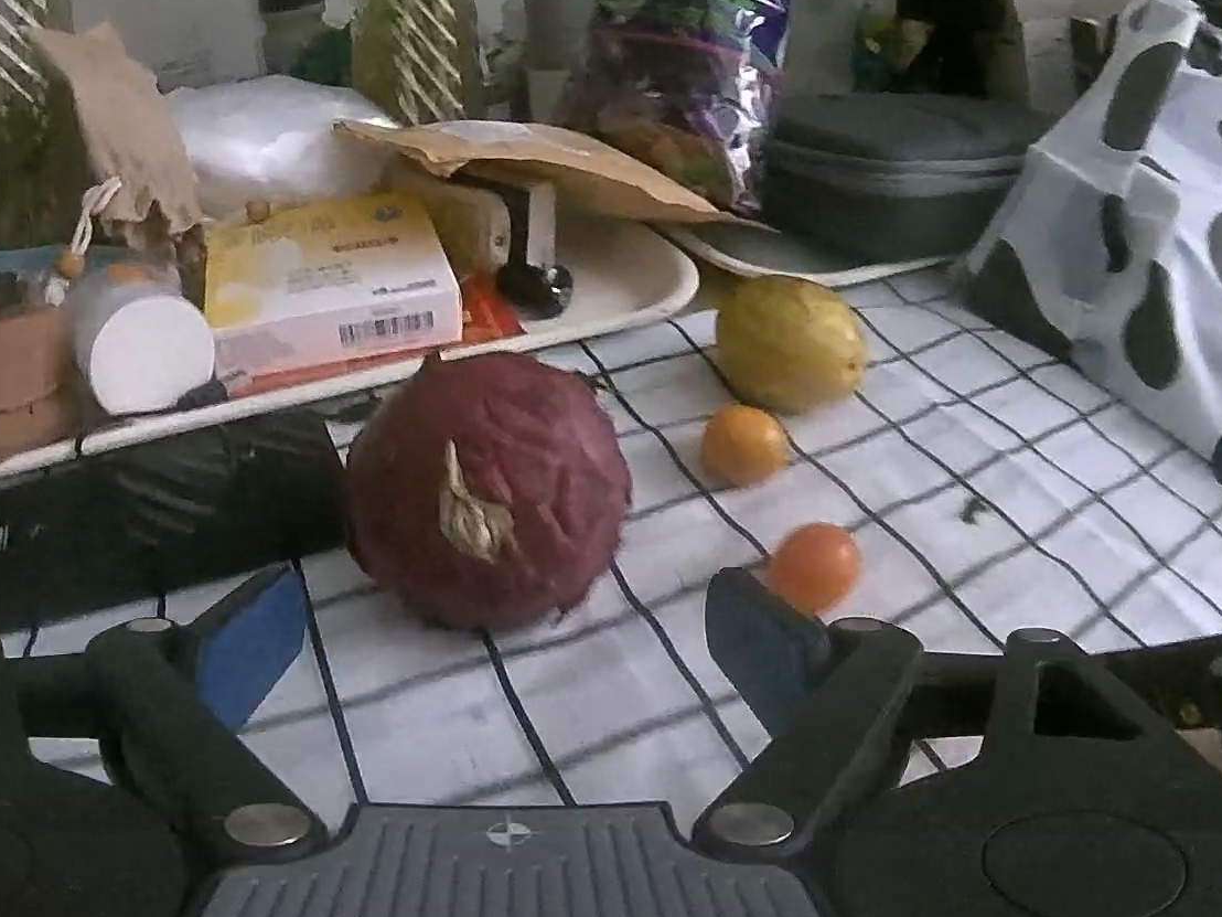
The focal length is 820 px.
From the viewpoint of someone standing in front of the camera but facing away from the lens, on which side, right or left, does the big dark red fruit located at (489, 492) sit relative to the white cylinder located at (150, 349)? Right.
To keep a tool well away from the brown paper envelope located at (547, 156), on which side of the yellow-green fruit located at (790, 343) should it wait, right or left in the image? Right.
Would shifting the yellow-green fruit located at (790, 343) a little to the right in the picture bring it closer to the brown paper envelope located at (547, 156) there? No.
